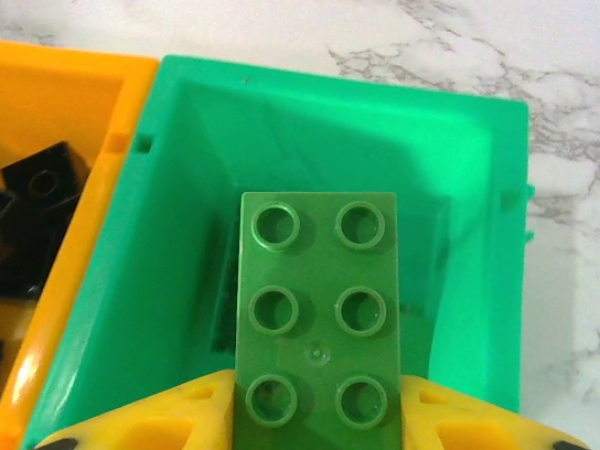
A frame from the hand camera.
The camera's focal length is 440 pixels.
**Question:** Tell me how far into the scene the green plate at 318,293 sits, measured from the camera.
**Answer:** 3 in.

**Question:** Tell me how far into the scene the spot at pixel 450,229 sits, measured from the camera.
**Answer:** 7 in.

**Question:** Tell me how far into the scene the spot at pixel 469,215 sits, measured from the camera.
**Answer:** 6 in.

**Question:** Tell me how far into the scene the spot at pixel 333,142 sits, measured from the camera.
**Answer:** 6 in.

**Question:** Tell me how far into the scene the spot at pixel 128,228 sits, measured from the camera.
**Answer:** 5 in.

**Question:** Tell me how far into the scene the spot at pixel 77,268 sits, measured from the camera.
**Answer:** 5 in.

